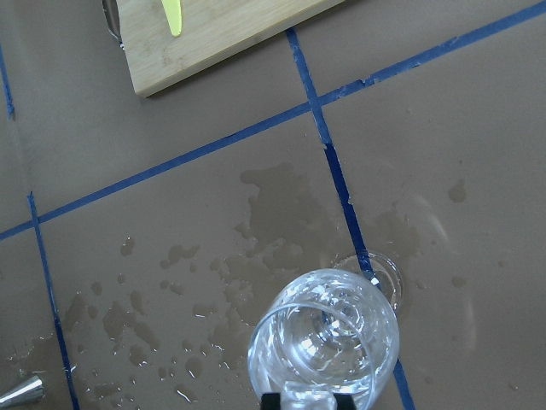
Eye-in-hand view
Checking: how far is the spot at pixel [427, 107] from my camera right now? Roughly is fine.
Approx. 14 inches
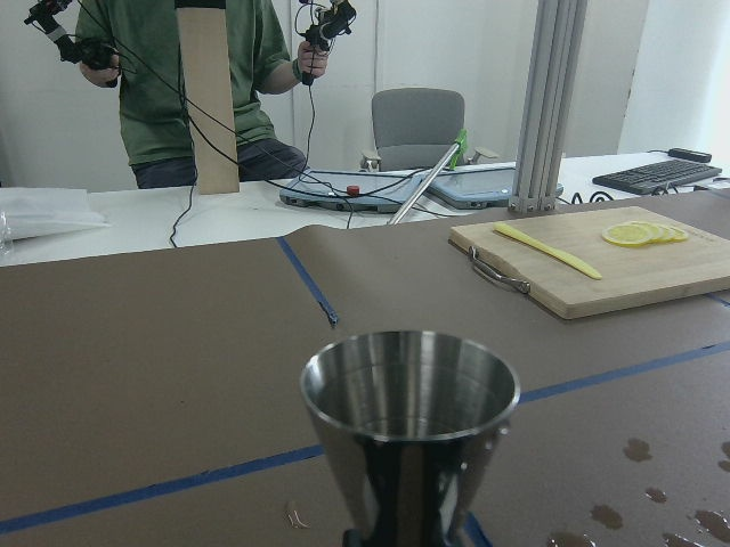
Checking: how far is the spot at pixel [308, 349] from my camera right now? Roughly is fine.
Approx. 18 inches
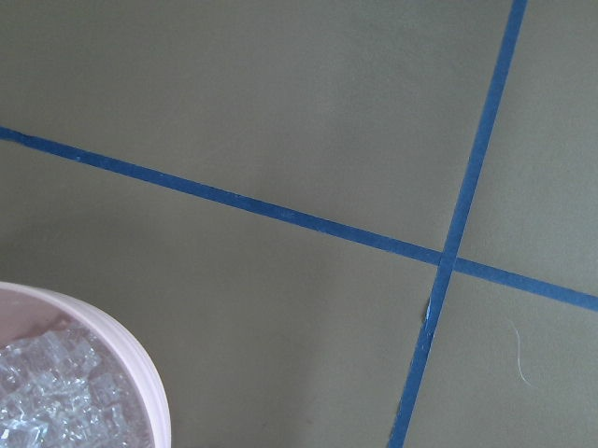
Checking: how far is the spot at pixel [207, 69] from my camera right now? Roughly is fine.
Approx. 13 inches
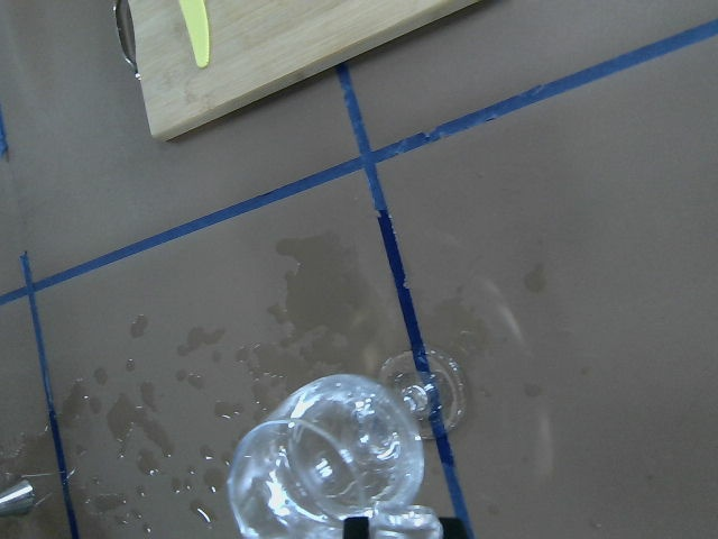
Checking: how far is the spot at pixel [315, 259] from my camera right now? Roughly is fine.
Approx. 17 inches
